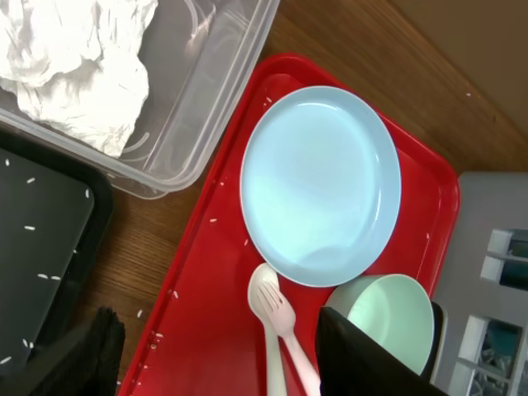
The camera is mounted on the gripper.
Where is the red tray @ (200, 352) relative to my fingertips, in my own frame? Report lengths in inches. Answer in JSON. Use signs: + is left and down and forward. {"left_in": 0.6, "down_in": 7.0, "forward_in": 5.7}
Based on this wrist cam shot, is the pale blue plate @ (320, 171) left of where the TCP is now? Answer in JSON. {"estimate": false}
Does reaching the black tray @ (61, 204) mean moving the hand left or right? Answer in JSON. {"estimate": "left"}
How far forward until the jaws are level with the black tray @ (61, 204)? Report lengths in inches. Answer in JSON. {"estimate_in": 6.3}
